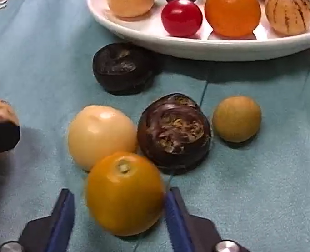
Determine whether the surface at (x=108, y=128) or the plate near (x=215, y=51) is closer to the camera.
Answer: surface at (x=108, y=128)
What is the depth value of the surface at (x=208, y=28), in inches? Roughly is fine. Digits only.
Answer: 9
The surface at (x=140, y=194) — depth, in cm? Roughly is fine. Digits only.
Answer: 11
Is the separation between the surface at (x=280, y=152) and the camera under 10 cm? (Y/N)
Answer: N.
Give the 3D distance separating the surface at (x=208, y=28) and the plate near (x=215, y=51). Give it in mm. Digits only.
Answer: 68
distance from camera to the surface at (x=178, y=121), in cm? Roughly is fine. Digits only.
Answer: 15
